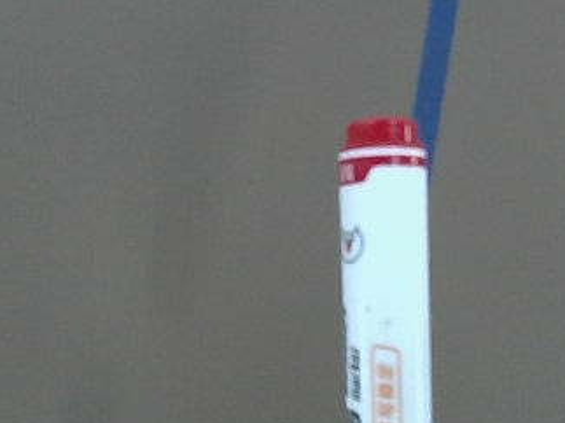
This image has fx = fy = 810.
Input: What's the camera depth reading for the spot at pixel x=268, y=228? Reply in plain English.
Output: About 31.7 centimetres.
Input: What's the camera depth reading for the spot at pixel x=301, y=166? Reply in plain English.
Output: About 31.7 centimetres.
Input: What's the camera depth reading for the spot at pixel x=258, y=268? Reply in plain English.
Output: About 31.7 centimetres.
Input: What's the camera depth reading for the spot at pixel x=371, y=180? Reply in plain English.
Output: About 12.4 centimetres.
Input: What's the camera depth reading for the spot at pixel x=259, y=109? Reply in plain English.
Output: About 32.1 centimetres.
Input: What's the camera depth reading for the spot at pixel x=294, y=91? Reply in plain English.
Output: About 31.9 centimetres.
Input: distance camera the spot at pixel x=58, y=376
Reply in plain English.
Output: I'd estimate 32.5 centimetres.
